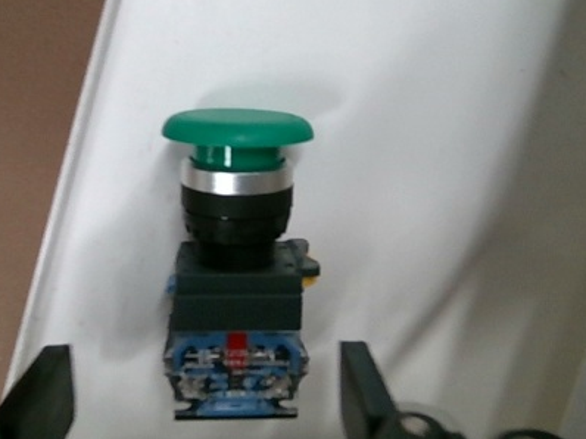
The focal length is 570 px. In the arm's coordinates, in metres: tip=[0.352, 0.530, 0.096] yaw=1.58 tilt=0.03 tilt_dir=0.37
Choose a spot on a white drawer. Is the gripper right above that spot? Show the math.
White drawer: pixel (432, 19)
Where the gripper would land: (207, 340)
Gap right in the image ≈ 0.089 m
Gap up in the image ≈ 0.102 m
Image right, in the arm's axes = (cos(yaw), sin(yaw)) = (cos(1.58), sin(1.58)) = (-0.009, 1.000)
Image up, in the arm's axes = (-sin(yaw), cos(yaw)) = (-1.000, -0.009)
Move = gap right × image right + gap up × image up = 0.089 × (-0.009, 1.000) + 0.102 × (-1.000, -0.009) = (-0.103, 0.088) m
Goal = tip + move = (0.352, 0.530) + (-0.103, 0.088) = (0.249, 0.618) m
Distance to move = √((-0.103)² + 0.088²) = 0.135 m
Lined up (within 0.02 m)? 0.135 ≥ 0.02, so no
